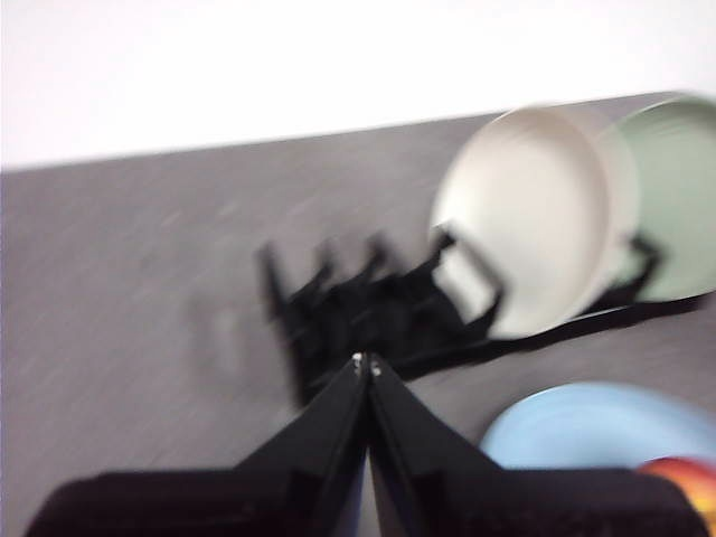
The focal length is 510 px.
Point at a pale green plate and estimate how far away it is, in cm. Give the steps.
Location: (669, 137)
Edges: (665, 102), (688, 297)
Span in the image = √((688 - 665)² + (297 - 102)²) = 196 px
True span ≈ 18.3 cm
Distance from the camera = focal length · true span / span in the image = 510 · 18.3 / 196 = 47.6 cm
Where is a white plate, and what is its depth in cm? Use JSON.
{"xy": [538, 190], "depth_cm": 42.3}
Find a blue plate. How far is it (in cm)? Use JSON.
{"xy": [580, 424], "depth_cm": 37.3}
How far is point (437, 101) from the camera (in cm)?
84.8
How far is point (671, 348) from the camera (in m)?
0.444
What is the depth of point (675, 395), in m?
0.403
